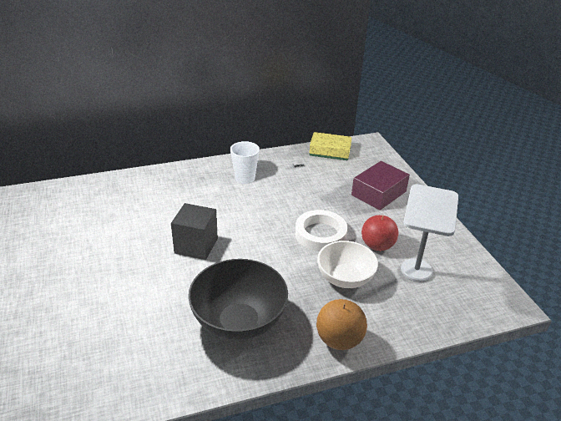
If I drew a straight line from the bowl at pixel (347,264) to the cup at pixel (245,164), how long would it be? Give it in m.
=> 0.35
the depth at the bowl at pixel (347,264)? Give it in m.
=> 1.10
Estimate the real-world distance between the surface at (327,72) and the box at pixel (380,185). Give it in m.
=> 0.47
